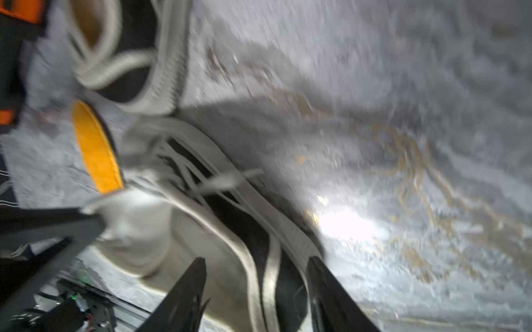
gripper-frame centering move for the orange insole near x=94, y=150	243 mm to the left, 20 mm down
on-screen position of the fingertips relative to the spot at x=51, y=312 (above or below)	above
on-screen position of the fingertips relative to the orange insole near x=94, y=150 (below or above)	below
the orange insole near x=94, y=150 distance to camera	275 mm
